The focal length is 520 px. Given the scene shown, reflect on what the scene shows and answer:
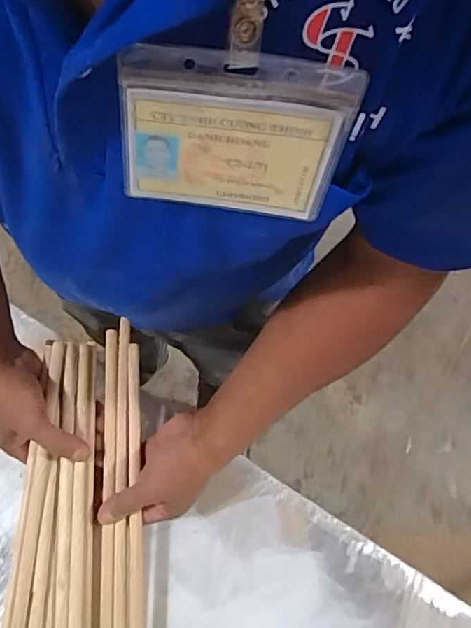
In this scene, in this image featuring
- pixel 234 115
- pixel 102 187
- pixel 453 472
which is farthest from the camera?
pixel 453 472

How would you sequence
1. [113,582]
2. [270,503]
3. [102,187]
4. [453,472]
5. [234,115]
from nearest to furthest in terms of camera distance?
[234,115], [102,187], [113,582], [270,503], [453,472]

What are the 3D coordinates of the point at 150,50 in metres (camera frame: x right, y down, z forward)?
(-0.033, -0.102, 0.193)

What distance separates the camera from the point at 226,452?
1.574 feet

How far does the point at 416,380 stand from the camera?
147.7cm

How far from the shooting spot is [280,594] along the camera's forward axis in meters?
0.55

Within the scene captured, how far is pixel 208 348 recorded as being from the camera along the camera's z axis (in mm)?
674

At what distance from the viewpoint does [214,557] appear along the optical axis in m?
0.55

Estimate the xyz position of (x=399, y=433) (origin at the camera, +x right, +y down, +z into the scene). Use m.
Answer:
(0.422, 0.307, 1.409)

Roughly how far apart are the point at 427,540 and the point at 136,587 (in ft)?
3.22

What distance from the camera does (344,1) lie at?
0.606 feet

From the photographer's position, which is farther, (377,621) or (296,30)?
(377,621)

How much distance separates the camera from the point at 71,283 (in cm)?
39.8

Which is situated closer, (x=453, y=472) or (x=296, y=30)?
(x=296, y=30)

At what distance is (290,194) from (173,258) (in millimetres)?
107

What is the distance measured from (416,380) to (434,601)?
962 millimetres

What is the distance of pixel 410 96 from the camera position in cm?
21.5

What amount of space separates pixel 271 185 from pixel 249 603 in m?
0.46

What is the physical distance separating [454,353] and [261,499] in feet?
3.61

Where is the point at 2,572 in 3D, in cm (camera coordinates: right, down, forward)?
(-23.6, 26.1, 51.7)

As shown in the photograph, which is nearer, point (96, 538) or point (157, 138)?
point (157, 138)

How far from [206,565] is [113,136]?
46.6cm

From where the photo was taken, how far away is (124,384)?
0.56 meters
